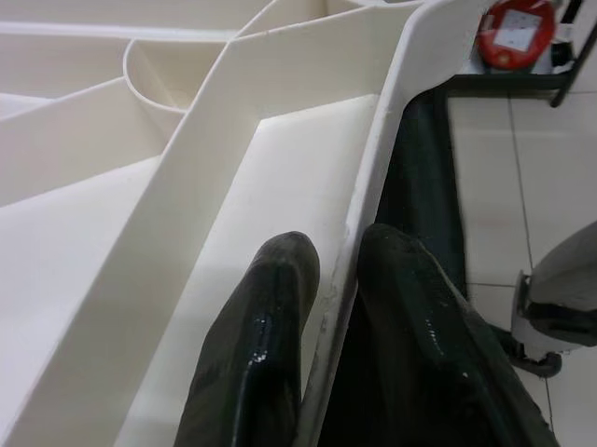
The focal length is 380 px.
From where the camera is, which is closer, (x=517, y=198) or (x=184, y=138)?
(x=184, y=138)

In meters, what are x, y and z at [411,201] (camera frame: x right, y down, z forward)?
(0.036, -0.008, 0.125)

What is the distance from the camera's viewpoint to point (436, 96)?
0.138 meters

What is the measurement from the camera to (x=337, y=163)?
0.147 m

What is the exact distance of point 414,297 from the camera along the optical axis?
6.6 centimetres

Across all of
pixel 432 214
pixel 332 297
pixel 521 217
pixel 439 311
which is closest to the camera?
pixel 439 311

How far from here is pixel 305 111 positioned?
16.4 centimetres

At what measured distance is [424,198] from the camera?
12.4 cm

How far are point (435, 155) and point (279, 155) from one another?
0.062m

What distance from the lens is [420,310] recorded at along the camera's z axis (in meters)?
0.064

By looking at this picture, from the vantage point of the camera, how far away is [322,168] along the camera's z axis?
0.149 m

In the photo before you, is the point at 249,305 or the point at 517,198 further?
the point at 517,198

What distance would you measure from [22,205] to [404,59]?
0.189 meters

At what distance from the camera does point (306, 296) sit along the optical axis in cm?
8.0

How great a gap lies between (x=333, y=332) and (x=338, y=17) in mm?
124

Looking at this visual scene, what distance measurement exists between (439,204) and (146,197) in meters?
0.096

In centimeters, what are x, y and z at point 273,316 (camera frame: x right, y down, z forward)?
(-0.4, 1.5, 6.4)

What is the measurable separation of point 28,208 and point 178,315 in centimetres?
11.3

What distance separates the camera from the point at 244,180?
0.155m

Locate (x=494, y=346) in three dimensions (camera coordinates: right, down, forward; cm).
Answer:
(3.2, 2.0, 6.2)

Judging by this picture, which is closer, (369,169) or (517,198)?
(369,169)

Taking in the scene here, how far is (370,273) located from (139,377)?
0.282 ft

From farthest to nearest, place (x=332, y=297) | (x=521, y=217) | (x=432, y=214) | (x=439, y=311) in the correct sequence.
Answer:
(x=521, y=217), (x=432, y=214), (x=332, y=297), (x=439, y=311)
